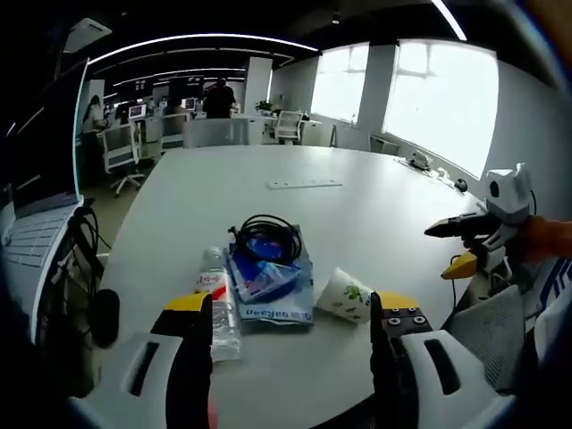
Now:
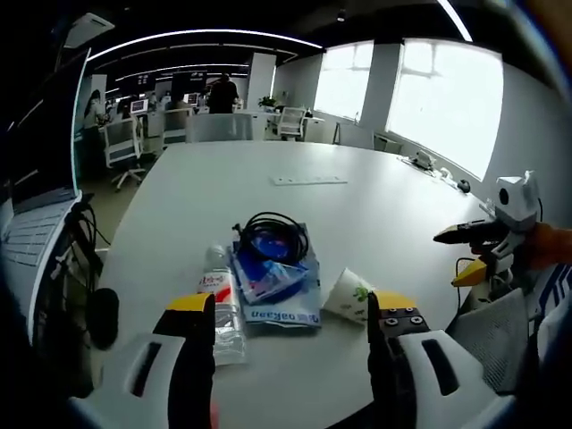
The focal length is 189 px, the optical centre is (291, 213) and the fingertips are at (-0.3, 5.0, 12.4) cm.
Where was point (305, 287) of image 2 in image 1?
[298, 286]
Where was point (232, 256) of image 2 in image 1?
[228, 257]
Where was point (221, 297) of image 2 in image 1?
[216, 295]
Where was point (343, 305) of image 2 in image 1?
[335, 303]
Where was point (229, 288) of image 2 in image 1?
[224, 287]
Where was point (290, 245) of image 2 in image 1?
[285, 246]
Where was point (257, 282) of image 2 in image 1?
[252, 282]
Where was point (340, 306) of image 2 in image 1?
[331, 304]
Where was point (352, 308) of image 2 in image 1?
[343, 306]
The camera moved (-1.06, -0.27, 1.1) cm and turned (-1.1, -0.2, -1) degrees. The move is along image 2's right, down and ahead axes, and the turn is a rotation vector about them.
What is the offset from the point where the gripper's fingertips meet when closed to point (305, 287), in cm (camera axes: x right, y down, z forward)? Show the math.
In image 1: (298, 286)
Lens distortion: small
Corrected for the turn = (298, 286) rotated by (1.1, 0.2, 1) degrees = (297, 282)
Disparity in x = 297 - 305 = -8 px, too small to triangulate
Depth by eye ≈ 27.9 cm
Right of the camera ≈ 2.1 cm
Down from the camera ≈ 11.5 cm
From the fingertips = (right, down, depth) - fingertips = (2.1, 11.5, 27.9) - (-0.3, 5.0, 12.4) = (2.4, 6.5, 15.5) cm
If I closed now, would that point be between the fingertips? no
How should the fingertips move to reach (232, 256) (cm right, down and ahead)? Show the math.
In image 1: (228, 257)
Lens distortion: small
Corrected for the turn = (228, 257) rotated by (1.1, 0.2, 1) degrees = (228, 252)
Disparity in x = 228 - 232 = -4 px, too small to triangulate
Depth by eye ≈ 29.9 cm
Right of the camera ≈ -9.8 cm
Down from the camera ≈ 7.3 cm
From the fingertips = (right, down, depth) - fingertips = (-9.8, 7.3, 29.9) - (-0.3, 5.0, 12.4) = (-9.5, 2.3, 17.5) cm
If I closed now, would that point be between the fingertips? no
